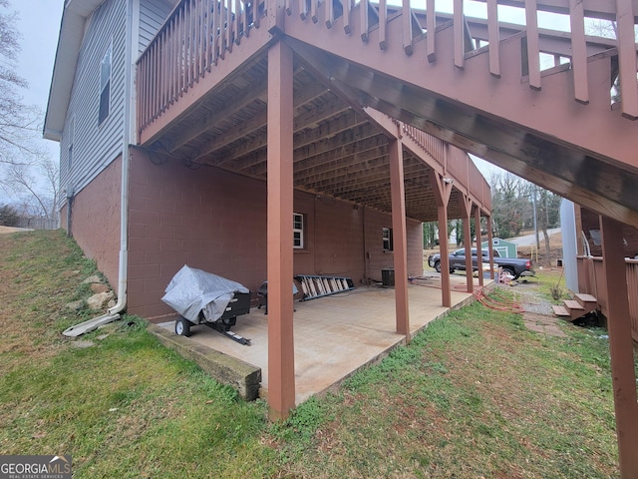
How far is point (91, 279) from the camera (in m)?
4.78
